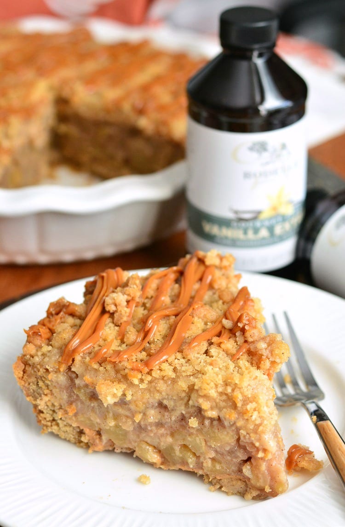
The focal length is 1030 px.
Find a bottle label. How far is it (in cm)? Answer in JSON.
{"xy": [247, 192], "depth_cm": 56.7}
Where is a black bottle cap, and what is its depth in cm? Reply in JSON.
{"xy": [248, 28], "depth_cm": 52.9}
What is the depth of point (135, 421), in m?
0.455
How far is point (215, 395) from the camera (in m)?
0.436
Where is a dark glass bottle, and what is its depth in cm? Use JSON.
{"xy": [245, 146], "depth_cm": 55.3}
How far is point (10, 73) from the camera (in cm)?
74.1
